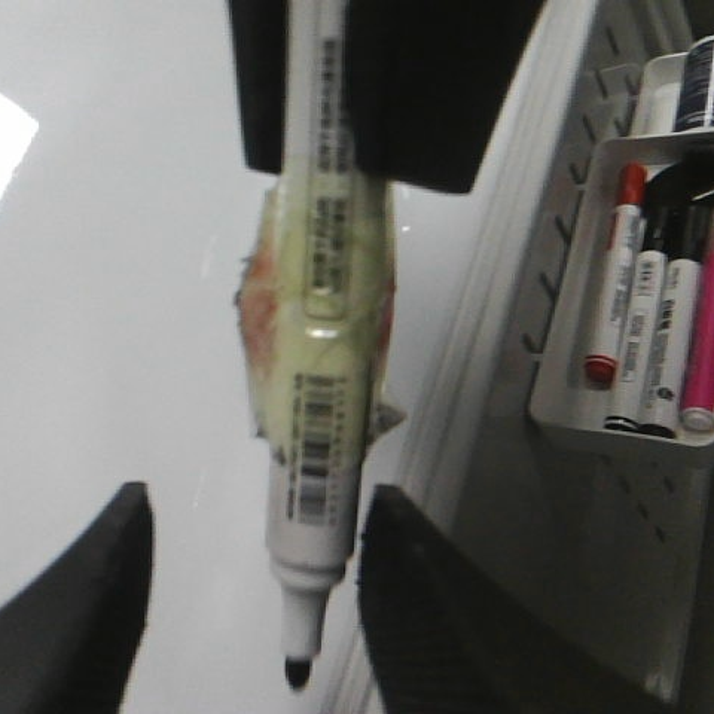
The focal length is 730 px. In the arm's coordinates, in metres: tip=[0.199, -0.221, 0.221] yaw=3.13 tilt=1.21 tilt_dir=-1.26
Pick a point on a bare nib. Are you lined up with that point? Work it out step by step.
Bare nib: at (298, 670)
Spot straight below the gripper: (261, 539)
Error right in the picture ≈ -0.010 m (as if seen from straight overhead; perspective puts the point's pixel right of the landing spot)
Error up in the picture ≈ -0.012 m
Picture right, in the arm's axes = (cos(yaw), sin(yaw)) = (cos(3.13), sin(3.13)) = (-1.000, 0.012)
Picture up, in the arm's axes = (-sin(yaw), cos(yaw)) = (-0.012, -1.000)
Move = error right × picture right + error up × picture up = -0.010 × (-1.000, 0.012) + (-0.012) × (-0.012, -1.000) = (0.010, 0.012) m
New position = tip + move = (0.199, -0.221) + (0.010, 0.012) = (0.209, -0.209) m
Length of the move = √(0.010² + 0.012²) = 0.016 m
Lined up (within 0.02 m)? 0.016 < 0.02, so yes
